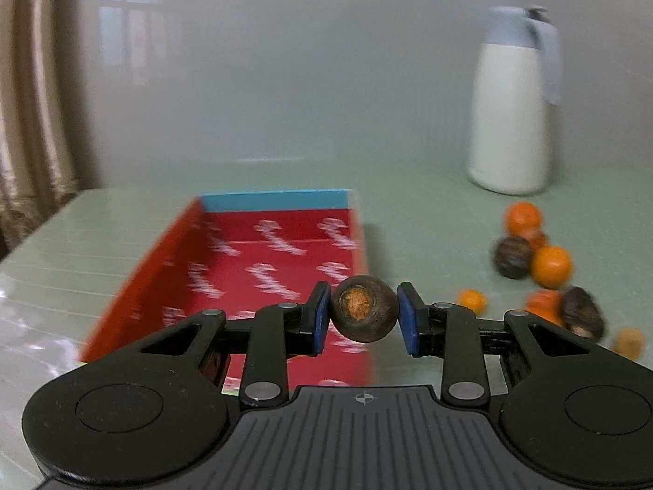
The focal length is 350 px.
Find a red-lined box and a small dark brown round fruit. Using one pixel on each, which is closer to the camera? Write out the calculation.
Red-lined box: pixel (239, 254), depth ~ 32.8 cm
Small dark brown round fruit: pixel (363, 306), depth ~ 12.3 cm
Comparison: 12.3 < 32.8
Closer to the camera: small dark brown round fruit
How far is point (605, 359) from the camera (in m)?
0.061
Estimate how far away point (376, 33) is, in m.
0.469
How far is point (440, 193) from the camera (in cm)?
46.2
